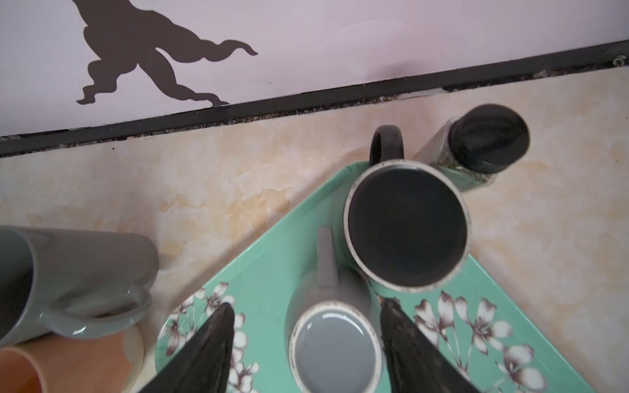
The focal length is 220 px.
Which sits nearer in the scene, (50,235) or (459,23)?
(50,235)

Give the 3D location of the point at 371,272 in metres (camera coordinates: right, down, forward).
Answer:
(0.041, 0.050, 0.137)

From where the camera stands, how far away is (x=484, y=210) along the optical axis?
0.754 feet

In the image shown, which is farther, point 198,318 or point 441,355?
point 198,318

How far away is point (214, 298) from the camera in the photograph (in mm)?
240

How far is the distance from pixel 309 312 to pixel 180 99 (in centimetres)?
30.5

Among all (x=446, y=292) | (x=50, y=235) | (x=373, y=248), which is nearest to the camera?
(x=373, y=248)

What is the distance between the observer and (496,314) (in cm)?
20.6

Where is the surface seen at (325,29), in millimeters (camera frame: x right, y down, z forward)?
(22, -158, 238)

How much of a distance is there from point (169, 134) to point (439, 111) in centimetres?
34.1

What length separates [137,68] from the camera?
0.26 meters

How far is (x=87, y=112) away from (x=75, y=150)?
5.4 centimetres

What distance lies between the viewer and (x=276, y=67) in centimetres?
27.4

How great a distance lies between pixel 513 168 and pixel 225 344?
11.96 inches

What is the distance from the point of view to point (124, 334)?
0.724 ft

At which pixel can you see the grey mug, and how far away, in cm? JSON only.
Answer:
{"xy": [335, 350], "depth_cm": 12.8}

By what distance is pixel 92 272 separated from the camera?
0.607 feet

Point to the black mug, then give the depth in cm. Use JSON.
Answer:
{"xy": [406, 228], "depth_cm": 14.4}

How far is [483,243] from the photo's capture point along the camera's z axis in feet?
0.73
